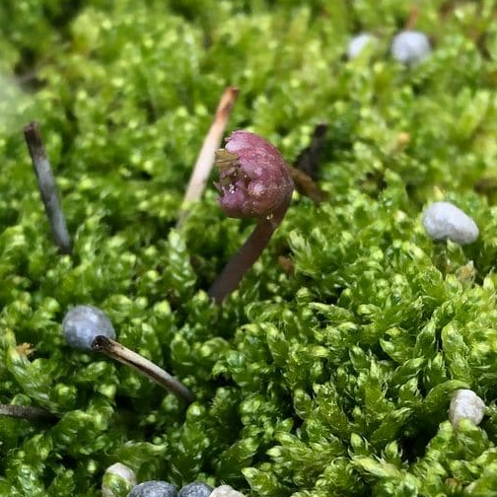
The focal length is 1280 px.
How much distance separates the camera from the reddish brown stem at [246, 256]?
0.088 m
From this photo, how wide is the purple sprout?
0.004 m
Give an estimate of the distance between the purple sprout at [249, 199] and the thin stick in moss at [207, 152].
0.017 m
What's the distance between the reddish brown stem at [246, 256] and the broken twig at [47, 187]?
0.015 m
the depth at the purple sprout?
0.081 m
